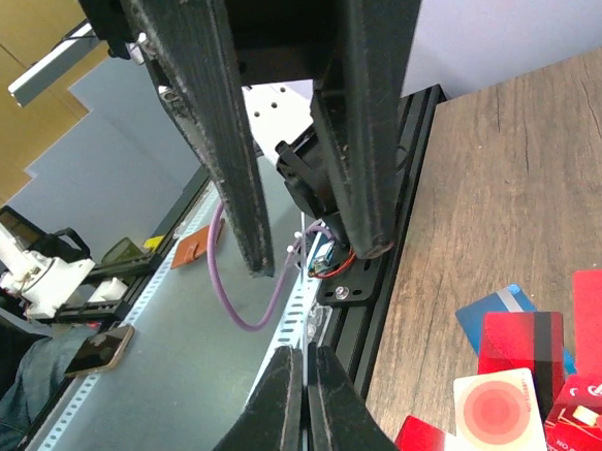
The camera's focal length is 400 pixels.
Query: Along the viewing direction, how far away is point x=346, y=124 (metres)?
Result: About 0.121 metres.
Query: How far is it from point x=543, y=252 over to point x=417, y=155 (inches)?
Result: About 9.2 inches.
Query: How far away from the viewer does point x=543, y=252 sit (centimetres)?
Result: About 32.9 centimetres.
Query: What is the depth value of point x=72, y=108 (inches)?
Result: About 120.8 inches.
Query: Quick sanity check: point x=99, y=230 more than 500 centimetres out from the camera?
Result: No.
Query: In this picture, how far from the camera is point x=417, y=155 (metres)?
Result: About 0.528 metres.
